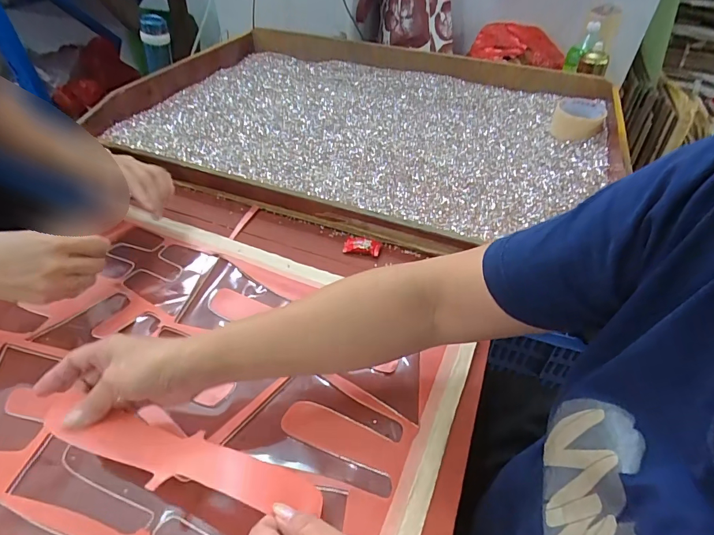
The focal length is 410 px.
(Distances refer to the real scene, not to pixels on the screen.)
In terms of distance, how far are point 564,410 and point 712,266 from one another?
0.439ft

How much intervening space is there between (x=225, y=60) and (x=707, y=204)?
1067 millimetres

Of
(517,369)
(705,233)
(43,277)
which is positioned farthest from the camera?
(517,369)

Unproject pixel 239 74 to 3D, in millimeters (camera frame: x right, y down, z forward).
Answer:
(-290, -475, 1006)

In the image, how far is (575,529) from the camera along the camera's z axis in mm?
251

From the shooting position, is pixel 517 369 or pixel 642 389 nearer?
pixel 642 389

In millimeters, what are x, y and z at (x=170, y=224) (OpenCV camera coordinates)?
(-271, -62, 594)

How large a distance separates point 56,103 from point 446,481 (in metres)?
1.96

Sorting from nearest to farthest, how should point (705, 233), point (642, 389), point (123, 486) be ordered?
1. point (705, 233)
2. point (642, 389)
3. point (123, 486)

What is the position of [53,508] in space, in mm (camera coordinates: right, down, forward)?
(-244, 194, 329)

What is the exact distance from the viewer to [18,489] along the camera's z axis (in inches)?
13.38

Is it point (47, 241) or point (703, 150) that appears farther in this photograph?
point (47, 241)

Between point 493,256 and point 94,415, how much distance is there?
0.34 meters

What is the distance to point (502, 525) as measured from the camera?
1.215 ft

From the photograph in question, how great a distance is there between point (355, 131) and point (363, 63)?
0.996 ft

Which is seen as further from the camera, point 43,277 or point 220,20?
point 220,20

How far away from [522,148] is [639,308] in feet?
1.91

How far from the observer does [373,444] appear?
0.38m

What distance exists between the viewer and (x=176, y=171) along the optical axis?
2.177 ft

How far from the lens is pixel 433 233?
0.54 metres

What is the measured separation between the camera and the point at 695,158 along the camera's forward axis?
23.1 centimetres

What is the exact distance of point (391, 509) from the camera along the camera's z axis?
0.34m

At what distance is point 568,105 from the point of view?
768 mm
